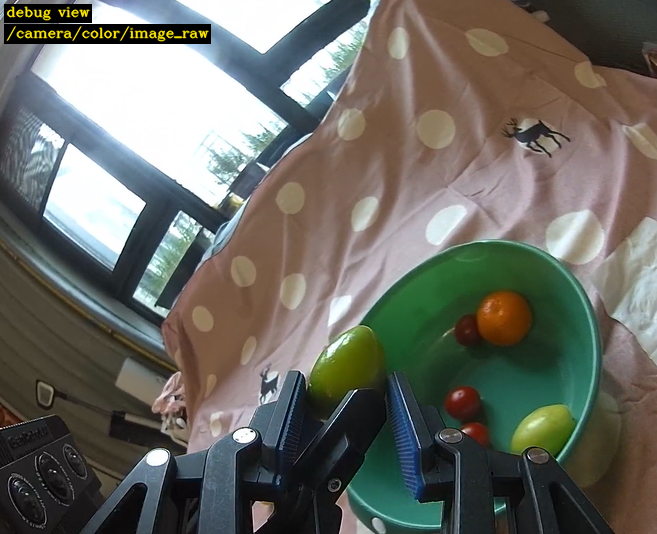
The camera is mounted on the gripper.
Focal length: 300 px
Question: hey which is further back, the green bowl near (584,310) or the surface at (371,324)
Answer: the surface at (371,324)

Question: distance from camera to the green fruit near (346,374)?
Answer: 10.8 centimetres

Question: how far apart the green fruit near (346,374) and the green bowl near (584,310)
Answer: 12.7 centimetres

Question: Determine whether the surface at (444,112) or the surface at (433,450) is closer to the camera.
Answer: the surface at (433,450)

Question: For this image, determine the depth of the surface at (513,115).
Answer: 34.4 centimetres

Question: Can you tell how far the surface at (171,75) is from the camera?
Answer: 97.3 centimetres

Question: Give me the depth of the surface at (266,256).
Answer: 64.0 centimetres

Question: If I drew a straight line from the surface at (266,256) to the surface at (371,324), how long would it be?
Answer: 42.4 centimetres

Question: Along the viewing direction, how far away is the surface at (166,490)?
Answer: 4.9 centimetres

